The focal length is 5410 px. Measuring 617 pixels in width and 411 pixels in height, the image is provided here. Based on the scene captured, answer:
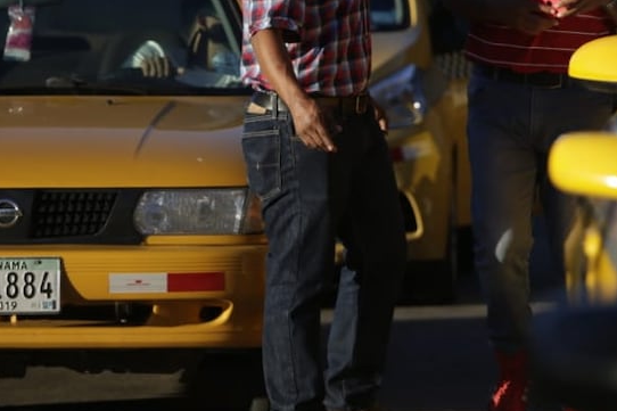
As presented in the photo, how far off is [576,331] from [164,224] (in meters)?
9.15

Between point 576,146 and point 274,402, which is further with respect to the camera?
point 274,402

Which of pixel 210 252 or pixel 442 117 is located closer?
pixel 210 252

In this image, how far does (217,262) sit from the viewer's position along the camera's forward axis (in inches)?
622

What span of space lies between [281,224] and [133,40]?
3.32 metres

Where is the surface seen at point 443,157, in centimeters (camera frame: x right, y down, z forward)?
(54, -19, 2159)

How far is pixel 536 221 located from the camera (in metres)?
28.0

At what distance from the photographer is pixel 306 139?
1472cm

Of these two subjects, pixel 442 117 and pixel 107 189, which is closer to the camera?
pixel 107 189

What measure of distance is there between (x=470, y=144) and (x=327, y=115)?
1.04m

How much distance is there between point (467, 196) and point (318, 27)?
7679 millimetres

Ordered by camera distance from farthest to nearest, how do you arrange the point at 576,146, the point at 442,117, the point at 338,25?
1. the point at 442,117
2. the point at 338,25
3. the point at 576,146

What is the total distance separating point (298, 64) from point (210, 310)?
1.16m

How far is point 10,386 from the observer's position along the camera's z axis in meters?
18.4

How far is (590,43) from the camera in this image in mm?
13999

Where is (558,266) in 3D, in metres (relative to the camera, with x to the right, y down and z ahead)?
(0.75, 0.19, 16.32)

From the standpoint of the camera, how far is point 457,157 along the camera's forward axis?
2207cm

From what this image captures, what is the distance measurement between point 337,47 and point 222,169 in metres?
0.92

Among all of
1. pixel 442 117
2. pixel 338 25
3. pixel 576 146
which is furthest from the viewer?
pixel 442 117

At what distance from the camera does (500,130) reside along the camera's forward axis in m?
15.7

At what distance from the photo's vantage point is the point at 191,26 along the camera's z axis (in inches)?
735

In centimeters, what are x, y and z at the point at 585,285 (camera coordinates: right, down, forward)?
(58, 17, 1136)

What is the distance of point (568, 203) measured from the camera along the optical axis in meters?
15.3
